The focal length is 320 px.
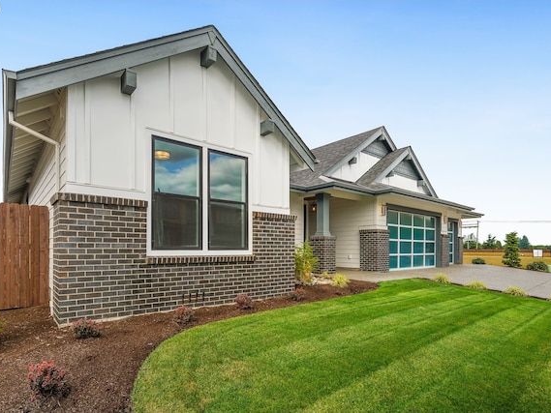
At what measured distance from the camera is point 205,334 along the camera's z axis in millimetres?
4407

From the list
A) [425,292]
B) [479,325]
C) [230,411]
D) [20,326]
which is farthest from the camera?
[425,292]

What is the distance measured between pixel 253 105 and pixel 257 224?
2.70m

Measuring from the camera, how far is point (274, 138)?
7.56 m

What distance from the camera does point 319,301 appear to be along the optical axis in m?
7.06

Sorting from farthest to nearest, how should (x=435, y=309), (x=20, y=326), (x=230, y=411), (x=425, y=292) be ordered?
1. (x=425, y=292)
2. (x=435, y=309)
3. (x=20, y=326)
4. (x=230, y=411)

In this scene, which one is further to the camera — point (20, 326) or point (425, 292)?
point (425, 292)

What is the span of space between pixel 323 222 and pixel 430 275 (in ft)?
16.3

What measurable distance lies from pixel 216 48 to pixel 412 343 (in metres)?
6.20

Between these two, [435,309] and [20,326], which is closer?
[20,326]

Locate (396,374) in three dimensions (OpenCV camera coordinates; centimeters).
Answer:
(128, 179, 341)

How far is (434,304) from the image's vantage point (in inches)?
287

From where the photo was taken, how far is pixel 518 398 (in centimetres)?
308

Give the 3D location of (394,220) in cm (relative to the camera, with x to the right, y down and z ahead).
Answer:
(540, 61, 1457)

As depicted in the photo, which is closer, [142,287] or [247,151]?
[142,287]

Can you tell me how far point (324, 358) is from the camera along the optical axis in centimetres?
378

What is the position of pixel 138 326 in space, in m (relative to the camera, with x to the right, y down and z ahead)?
(-2.05, 1.80, 4.70)

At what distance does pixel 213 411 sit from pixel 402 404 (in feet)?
5.38

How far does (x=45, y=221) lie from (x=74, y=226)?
2.47 m

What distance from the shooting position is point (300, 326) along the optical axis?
5.03 meters

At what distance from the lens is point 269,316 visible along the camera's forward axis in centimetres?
553

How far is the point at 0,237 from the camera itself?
5.97 meters

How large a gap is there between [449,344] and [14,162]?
32.7 feet
